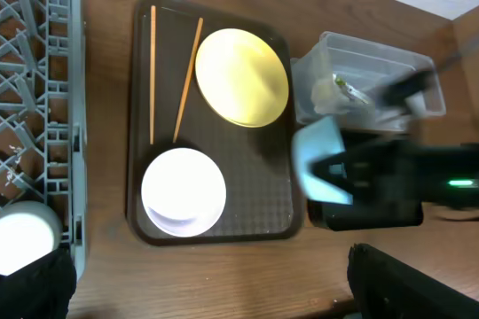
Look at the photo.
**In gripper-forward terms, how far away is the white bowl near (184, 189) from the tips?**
29.7 centimetres more.

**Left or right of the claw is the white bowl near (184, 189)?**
For the white bowl near (184, 189), it's left.

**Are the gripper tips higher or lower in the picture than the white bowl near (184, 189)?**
In the picture, the gripper tips appear lower than the white bowl near (184, 189).

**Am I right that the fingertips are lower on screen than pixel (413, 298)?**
No.

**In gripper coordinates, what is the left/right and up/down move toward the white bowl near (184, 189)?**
Move the gripper 3.4 centimetres left and 15.7 centimetres down.

